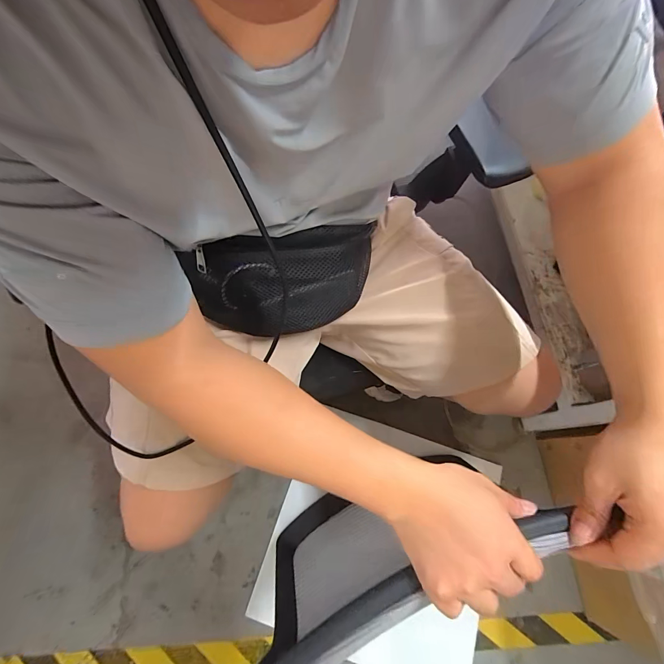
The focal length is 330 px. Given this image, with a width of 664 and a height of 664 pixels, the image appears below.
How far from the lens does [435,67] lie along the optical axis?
0.794ft

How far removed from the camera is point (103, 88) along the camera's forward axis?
0.17m

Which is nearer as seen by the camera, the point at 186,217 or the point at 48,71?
the point at 48,71

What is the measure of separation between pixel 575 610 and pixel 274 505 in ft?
2.35

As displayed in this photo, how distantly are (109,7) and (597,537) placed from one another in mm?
491

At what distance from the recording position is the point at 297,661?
0.28 metres

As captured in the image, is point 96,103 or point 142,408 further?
point 142,408

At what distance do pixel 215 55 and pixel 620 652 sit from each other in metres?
1.18

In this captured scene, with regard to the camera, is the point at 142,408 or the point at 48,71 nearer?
the point at 48,71

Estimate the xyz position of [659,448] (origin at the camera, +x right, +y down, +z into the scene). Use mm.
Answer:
(269, 96, 273)

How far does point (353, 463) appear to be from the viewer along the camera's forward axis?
0.926ft

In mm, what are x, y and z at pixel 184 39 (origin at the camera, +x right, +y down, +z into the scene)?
(-80, -159, 180)

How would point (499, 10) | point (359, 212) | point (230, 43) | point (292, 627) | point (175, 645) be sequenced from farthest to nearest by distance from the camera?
point (175, 645), point (292, 627), point (359, 212), point (499, 10), point (230, 43)

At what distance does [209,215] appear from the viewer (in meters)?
0.28

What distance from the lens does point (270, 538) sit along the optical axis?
0.81 metres

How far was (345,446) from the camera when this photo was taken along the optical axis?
0.29 meters

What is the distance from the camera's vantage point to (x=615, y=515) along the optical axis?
286 mm

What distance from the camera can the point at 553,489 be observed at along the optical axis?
0.80 m

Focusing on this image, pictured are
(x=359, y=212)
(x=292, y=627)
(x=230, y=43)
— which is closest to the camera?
(x=230, y=43)

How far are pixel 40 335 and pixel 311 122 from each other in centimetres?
124.7

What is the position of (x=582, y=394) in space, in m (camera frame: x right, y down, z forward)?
(0.522, 0.130, 0.693)

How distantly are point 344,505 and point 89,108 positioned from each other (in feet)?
2.80

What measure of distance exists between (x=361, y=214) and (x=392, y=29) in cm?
18.4
